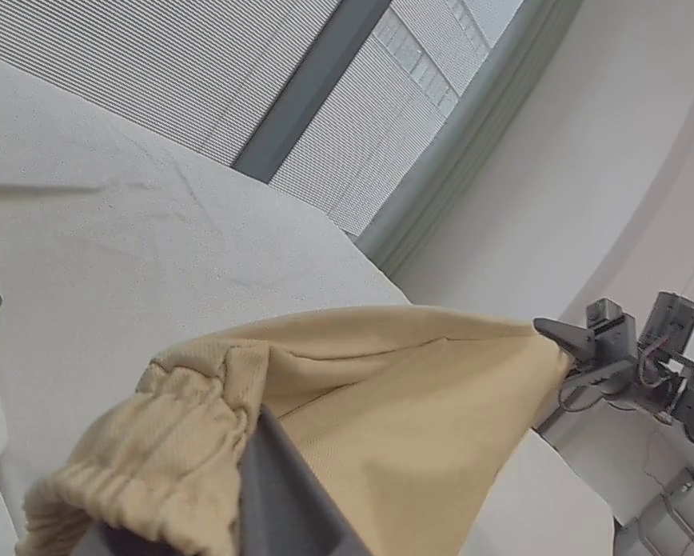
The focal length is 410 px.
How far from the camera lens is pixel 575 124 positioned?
1999mm

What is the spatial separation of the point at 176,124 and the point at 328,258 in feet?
2.20

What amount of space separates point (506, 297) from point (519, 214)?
40.2 centimetres

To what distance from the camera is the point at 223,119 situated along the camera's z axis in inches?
52.44

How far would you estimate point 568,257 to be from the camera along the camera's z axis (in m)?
1.99

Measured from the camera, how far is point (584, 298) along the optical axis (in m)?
2.10

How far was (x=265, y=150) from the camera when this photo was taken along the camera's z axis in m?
1.44

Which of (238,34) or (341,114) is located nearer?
(238,34)

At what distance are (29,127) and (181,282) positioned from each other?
38.0 centimetres

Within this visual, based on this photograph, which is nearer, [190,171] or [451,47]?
[190,171]

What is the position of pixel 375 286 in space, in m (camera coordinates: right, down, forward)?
(0.085, 0.024, 1.277)

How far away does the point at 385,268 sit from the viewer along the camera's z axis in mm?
2166

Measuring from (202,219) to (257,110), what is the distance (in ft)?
2.73

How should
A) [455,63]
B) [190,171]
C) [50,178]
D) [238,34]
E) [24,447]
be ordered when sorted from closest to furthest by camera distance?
[24,447]
[50,178]
[190,171]
[238,34]
[455,63]

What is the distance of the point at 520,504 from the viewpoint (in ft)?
2.29

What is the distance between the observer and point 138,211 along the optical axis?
57.4cm

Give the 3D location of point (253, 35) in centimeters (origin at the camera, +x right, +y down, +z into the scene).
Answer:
(-27.6, -79.8, 119.5)

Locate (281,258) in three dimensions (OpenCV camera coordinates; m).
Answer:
(-0.137, -0.041, 0.880)

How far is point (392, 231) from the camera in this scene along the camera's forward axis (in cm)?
199.9

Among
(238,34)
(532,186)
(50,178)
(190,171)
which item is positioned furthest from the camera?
(532,186)

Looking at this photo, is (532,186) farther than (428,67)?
Yes

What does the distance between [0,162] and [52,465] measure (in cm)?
39.8

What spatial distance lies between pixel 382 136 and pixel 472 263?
81.2 cm
